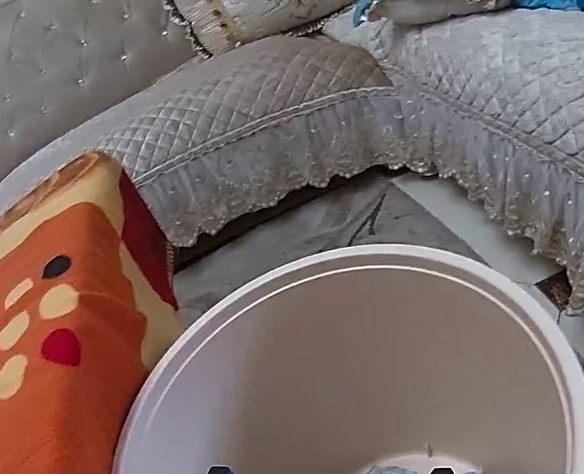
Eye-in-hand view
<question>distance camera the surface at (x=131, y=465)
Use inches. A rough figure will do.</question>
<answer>9 in</answer>
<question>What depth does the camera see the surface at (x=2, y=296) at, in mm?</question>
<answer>339 mm</answer>
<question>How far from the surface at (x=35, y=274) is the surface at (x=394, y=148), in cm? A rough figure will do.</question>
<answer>95 cm</answer>
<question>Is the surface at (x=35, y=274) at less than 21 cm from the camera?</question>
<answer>no</answer>
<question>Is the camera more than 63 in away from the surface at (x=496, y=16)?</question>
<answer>no</answer>
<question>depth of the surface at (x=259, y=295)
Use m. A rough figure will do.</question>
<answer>0.32 m</answer>
